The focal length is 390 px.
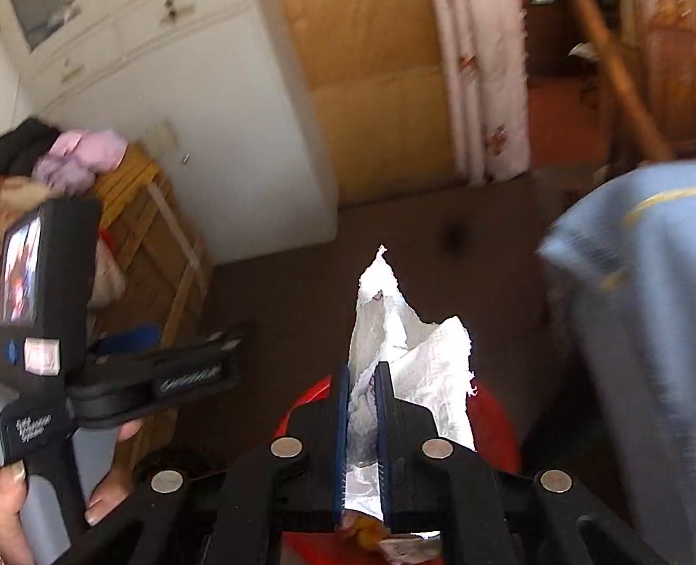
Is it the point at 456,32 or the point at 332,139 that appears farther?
the point at 332,139

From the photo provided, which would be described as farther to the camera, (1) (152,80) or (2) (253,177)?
(2) (253,177)

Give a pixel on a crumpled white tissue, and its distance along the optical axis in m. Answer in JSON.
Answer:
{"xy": [408, 344], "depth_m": 0.137}

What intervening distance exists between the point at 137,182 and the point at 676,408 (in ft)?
3.586

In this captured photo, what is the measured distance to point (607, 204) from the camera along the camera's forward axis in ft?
0.560

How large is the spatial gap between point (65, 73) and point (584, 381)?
4.601 ft

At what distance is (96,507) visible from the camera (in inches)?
5.05

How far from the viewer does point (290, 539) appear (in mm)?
248

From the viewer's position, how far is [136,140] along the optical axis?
1.020m

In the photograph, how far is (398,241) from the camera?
131.9cm

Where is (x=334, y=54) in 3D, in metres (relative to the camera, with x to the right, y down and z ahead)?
(-0.057, -0.840, 1.242)

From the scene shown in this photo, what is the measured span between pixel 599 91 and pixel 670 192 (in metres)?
2.400

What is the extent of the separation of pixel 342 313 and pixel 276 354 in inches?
9.04

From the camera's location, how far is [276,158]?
1.143 meters

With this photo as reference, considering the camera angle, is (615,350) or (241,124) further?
(241,124)

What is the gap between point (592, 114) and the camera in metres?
1.915

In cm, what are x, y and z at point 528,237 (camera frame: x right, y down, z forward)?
(60.9, -15.0, 119.8)

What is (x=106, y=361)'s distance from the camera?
0.137m
